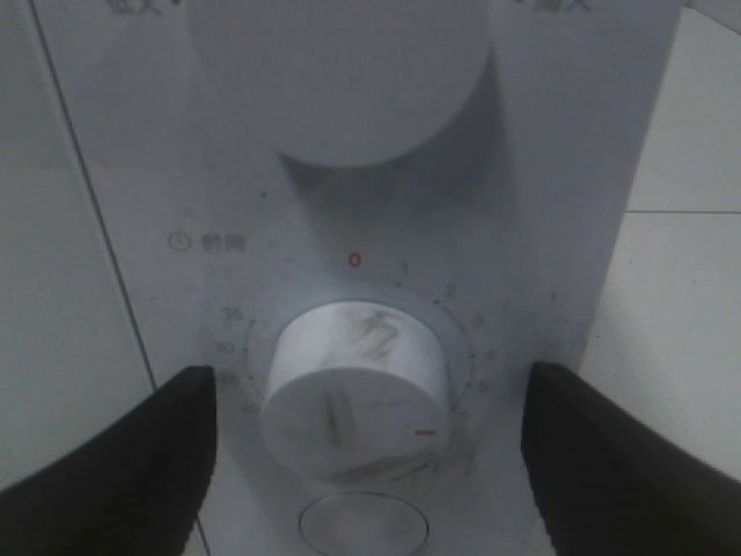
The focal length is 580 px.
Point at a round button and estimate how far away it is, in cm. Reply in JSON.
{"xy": [365, 528], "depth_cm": 15.8}
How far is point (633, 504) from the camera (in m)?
0.08
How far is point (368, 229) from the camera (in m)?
0.10
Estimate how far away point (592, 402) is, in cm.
9.8
